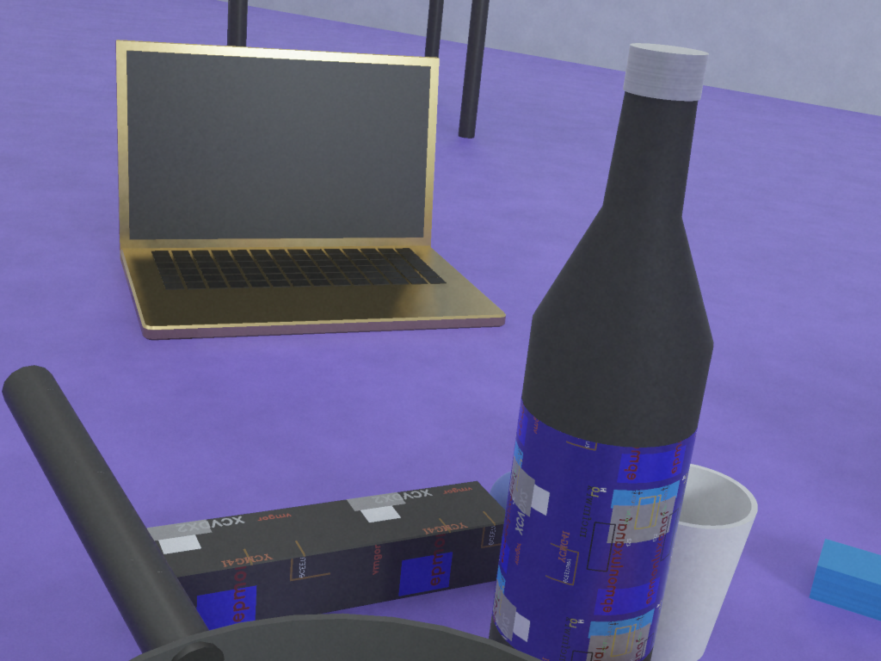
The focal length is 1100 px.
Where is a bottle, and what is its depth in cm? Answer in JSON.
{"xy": [611, 397], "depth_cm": 43.0}
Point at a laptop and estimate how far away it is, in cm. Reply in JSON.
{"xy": [281, 194], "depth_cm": 109.6}
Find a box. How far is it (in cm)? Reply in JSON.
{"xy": [335, 552], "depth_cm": 55.2}
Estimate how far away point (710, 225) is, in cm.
141.8
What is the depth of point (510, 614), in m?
0.486
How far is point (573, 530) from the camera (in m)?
0.453
